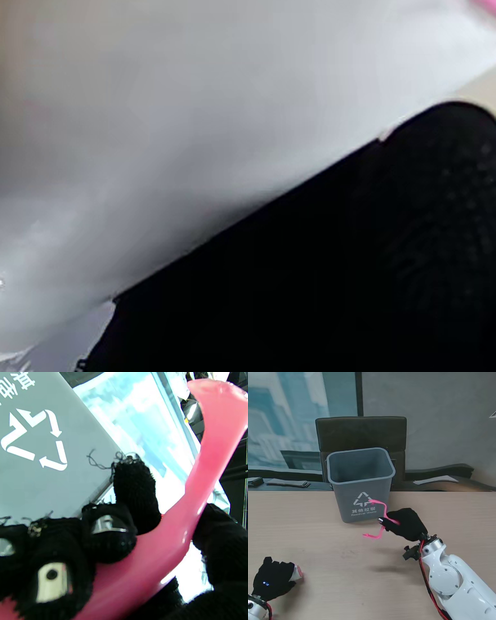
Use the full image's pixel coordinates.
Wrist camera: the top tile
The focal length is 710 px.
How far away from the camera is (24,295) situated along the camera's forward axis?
0.110 m

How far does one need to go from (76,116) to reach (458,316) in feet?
0.187

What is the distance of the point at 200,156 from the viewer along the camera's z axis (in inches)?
3.51

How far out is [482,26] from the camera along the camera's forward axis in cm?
7.5

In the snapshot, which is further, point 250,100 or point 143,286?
point 143,286

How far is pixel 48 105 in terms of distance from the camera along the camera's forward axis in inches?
3.57

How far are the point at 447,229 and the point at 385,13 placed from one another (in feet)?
0.108

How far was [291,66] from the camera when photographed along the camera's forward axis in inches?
3.12

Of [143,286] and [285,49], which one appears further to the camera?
[143,286]

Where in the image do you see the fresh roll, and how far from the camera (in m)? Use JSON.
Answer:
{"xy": [216, 70], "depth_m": 0.081}

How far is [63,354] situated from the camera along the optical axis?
14.80 inches

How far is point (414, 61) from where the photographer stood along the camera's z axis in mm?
78

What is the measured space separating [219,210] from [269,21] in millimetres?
31

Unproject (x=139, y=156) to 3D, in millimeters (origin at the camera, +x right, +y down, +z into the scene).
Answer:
(-14, -4, 90)

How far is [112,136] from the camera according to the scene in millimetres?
89

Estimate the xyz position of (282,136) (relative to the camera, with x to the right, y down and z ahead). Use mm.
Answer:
(4, -6, 87)
